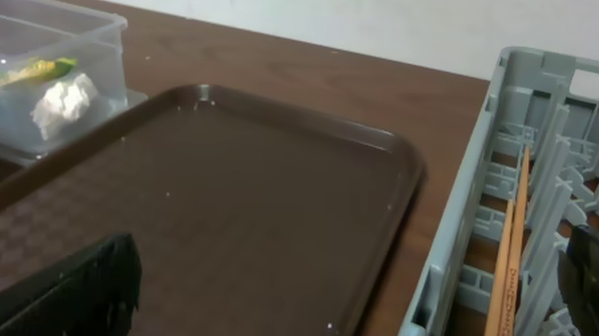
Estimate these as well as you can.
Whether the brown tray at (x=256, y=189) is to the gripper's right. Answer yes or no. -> no
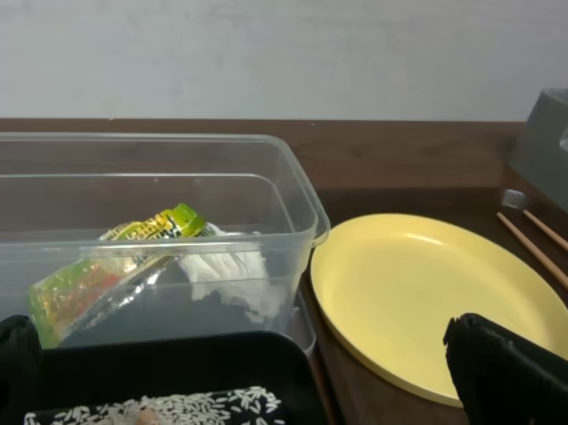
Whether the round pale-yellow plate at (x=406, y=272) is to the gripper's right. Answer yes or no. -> yes
